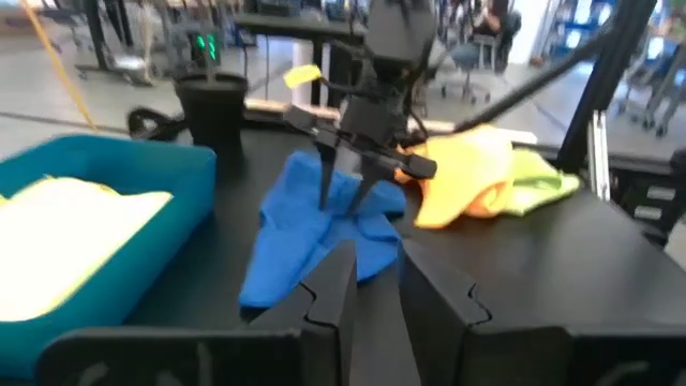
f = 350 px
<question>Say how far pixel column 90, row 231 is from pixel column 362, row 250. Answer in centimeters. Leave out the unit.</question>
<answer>26.2</answer>
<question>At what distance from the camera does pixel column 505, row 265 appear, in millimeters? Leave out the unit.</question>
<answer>381</answer>
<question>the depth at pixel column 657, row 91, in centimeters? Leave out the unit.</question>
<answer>394.7</answer>
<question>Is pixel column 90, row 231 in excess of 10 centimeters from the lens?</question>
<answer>Yes.</answer>
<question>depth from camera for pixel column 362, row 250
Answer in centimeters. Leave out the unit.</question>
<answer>37.5</answer>
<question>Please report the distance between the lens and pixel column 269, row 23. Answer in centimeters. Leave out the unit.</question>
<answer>125.4</answer>
